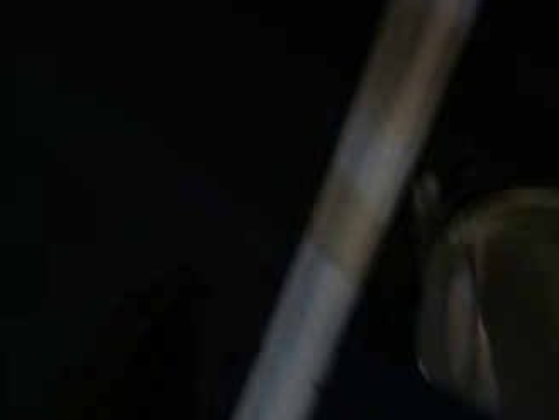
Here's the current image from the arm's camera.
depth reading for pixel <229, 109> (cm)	59.8
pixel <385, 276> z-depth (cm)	61.9
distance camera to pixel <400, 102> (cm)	60.1
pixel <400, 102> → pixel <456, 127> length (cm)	5.6
